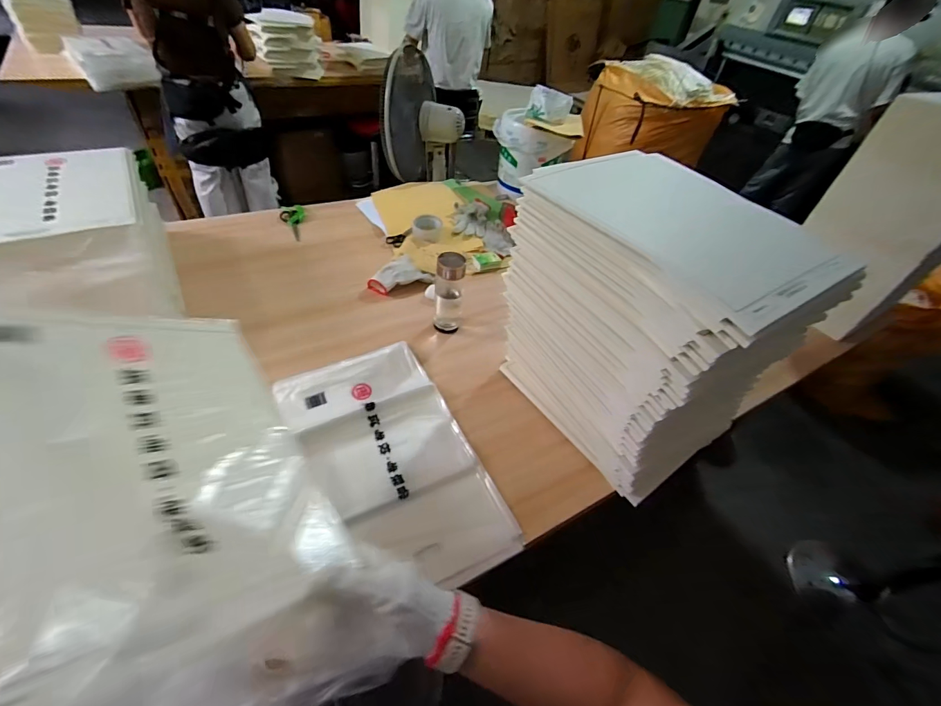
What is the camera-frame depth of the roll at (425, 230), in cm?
118.4
